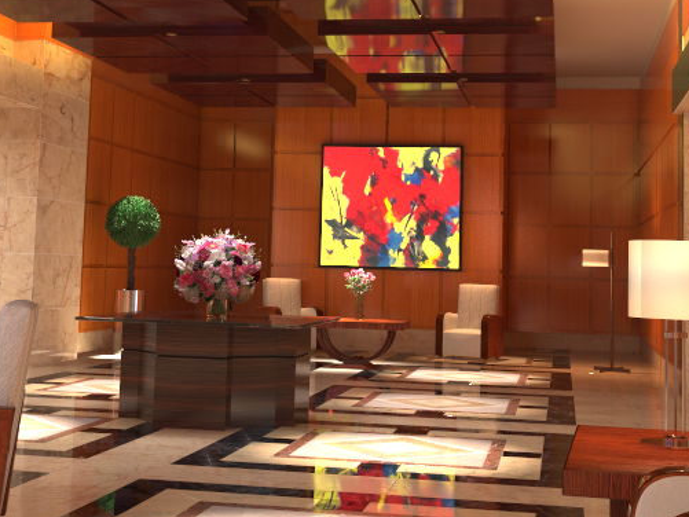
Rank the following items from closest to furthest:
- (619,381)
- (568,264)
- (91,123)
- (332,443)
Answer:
(332,443), (619,381), (91,123), (568,264)

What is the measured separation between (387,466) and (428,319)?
973cm

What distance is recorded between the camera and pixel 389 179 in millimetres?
16952

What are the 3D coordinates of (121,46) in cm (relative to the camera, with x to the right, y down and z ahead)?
(-223, -212, 1202)

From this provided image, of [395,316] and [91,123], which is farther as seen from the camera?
[395,316]

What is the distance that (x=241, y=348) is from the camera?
8674 mm

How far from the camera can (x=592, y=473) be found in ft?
12.8

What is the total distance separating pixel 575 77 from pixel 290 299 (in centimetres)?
585

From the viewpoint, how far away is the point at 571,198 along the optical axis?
738 inches

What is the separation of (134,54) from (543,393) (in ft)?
17.6

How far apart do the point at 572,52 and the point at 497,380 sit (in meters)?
5.66

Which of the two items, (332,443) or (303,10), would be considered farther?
(303,10)

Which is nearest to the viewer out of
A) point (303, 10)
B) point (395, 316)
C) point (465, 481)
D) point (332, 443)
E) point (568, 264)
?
point (465, 481)

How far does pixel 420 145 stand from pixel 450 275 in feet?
6.06

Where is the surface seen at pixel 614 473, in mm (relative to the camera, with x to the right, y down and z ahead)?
(835, 662, 3876)

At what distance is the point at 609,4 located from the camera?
1361 centimetres

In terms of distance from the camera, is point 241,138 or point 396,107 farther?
point 241,138

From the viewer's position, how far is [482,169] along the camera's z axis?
55.1ft

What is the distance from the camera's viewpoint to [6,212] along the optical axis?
13.0 m

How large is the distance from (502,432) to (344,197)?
8.50 metres

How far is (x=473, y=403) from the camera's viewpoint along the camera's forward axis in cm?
1075

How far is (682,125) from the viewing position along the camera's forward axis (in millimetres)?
11813

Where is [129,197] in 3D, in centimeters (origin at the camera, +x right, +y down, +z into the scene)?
(-267, -76, 1511)
